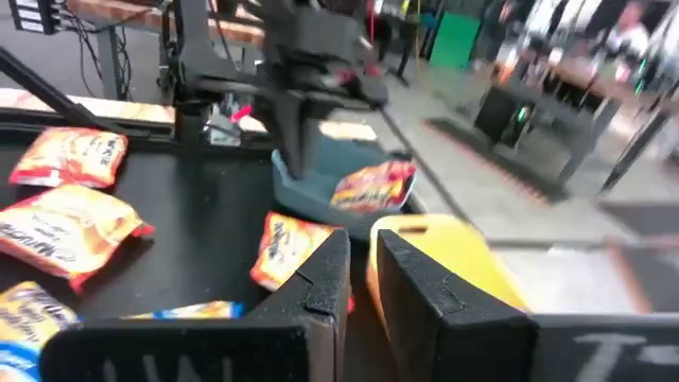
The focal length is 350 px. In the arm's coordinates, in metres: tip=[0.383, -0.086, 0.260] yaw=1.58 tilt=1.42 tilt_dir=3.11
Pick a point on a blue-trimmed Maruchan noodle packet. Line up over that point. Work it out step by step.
Blue-trimmed Maruchan noodle packet: pixel (34, 316)
Going straight down, the gripper lands: below the picture
Offset right in the picture ~ -0.211 m
Offset up in the picture ~ 0.099 m
Picture right, in the arm's axes = (cos(yaw), sin(yaw)) = (cos(1.58), sin(1.58)) = (-0.009, 1.000)
Picture up, in the arm's axes = (-sin(yaw), cos(yaw)) = (-1.000, -0.009)
Move = offset right * picture right + offset up * picture up = -0.211 * (-0.009, 1.000) + 0.099 * (-1.000, -0.009) = (-0.097, -0.212) m
New position = tip + move = (0.383, -0.086) + (-0.097, -0.212) = (0.286, -0.298) m
Distance to move = sqrt((-0.097)**2 + (-0.212)**2) = 0.233 m
Lined up before moving (within 0.02 m)? 0.233 >= 0.02, so no
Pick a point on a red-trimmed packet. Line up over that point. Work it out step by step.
Red-trimmed packet: pixel (373, 190)
Going straight down, the gripper lands: below the picture
Offset right in the picture ~ 0.079 m
Offset up in the picture ~ 0.347 m
Picture right, in the arm's axes = (cos(yaw), sin(yaw)) = (cos(1.58), sin(1.58)) = (-0.009, 1.000)
Picture up, in the arm's axes = (-sin(yaw), cos(yaw)) = (-1.000, -0.009)
Move = offset right * picture right + offset up * picture up = 0.079 * (-0.009, 1.000) + 0.347 * (-1.000, -0.009) = (-0.348, 0.076) m
New position = tip + move = (0.383, -0.086) + (-0.348, 0.076) = (0.035, -0.010) m
Distance to move = sqrt((-0.348)**2 + 0.076**2) = 0.356 m
Lined up before moving (within 0.02 m)? 0.356 >= 0.02, so no
